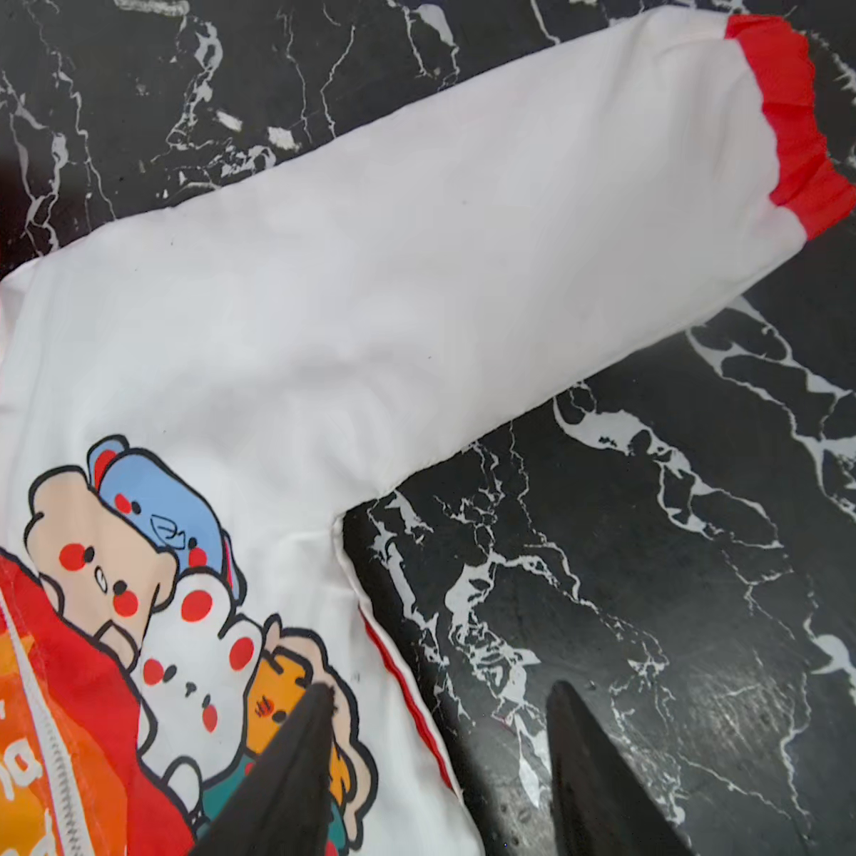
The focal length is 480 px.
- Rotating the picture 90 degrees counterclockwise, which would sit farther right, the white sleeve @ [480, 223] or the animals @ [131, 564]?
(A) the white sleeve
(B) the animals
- (B) the animals
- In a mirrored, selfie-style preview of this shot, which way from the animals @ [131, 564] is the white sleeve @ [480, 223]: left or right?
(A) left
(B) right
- (A) left
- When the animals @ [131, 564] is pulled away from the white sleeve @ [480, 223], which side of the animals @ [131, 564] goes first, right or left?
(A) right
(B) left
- (B) left
